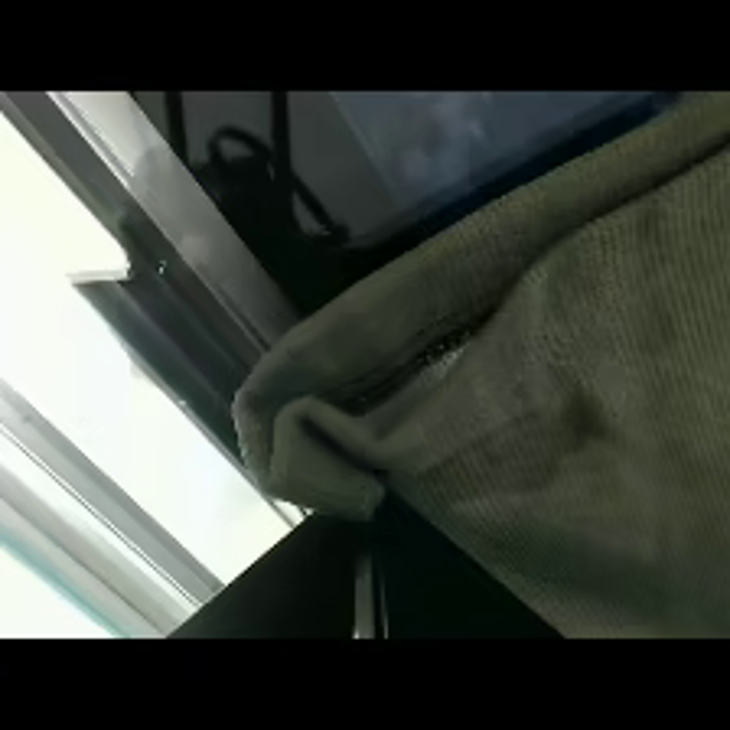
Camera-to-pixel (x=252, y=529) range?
Approximately 18.5 centimetres.

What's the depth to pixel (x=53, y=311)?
Estimated at 15.6 centimetres.

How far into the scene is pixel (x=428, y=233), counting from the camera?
That's 16.0 centimetres.

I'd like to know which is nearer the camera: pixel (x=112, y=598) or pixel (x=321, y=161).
pixel (x=321, y=161)

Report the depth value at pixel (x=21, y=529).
It's about 17.6 centimetres away.

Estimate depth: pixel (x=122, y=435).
17.0 centimetres from the camera.

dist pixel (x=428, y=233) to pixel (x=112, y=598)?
roughly 11.4 centimetres

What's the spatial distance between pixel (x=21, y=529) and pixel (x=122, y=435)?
3.3 centimetres

